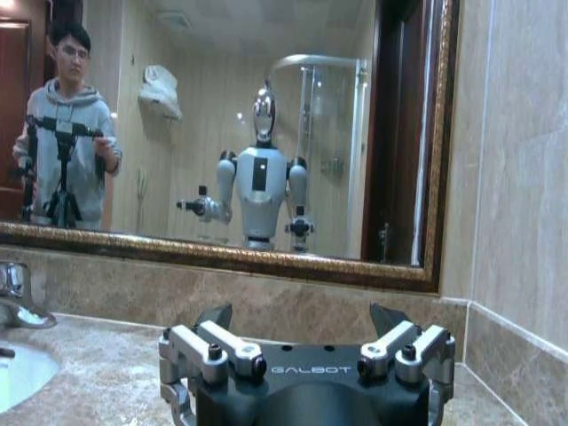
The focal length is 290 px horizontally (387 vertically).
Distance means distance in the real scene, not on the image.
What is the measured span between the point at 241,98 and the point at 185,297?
2.429m

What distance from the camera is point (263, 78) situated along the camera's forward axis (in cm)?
283.1

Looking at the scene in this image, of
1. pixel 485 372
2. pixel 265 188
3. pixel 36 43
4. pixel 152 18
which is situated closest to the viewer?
pixel 485 372

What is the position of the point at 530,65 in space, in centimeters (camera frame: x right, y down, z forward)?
(51.1, -24.1, 59.9)

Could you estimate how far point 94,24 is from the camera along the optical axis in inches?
82.96

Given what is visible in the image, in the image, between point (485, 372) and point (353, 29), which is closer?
point (485, 372)

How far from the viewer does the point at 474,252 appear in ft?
2.433

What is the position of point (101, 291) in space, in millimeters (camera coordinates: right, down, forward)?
(-492, 146, 772)

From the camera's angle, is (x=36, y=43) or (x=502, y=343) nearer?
(x=502, y=343)

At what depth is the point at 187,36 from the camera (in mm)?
2788

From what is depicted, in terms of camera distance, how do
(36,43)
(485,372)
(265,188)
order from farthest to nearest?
(36,43) > (265,188) > (485,372)

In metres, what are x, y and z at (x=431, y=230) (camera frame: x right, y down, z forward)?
(0.367, 0.022, 0.722)

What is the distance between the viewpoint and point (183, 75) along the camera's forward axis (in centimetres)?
295.8

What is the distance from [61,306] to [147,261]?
0.256 m

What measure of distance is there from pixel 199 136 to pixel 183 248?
7.822ft

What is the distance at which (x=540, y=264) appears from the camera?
0.548 meters

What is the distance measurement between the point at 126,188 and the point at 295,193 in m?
1.465

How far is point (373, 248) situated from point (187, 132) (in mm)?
2084

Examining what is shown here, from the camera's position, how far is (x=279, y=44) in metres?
2.782

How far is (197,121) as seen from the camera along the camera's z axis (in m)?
2.947

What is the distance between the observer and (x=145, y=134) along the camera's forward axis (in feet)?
8.179

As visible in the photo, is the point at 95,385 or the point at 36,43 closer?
the point at 95,385

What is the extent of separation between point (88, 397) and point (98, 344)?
177mm
